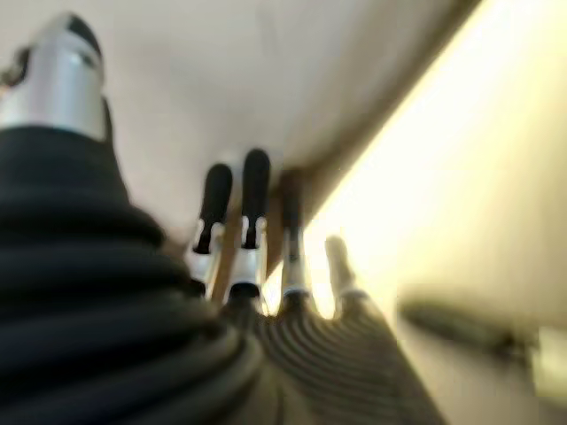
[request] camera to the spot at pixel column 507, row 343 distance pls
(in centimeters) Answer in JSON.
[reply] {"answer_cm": 26}
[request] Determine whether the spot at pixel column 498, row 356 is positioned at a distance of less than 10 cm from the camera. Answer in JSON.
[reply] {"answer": false}
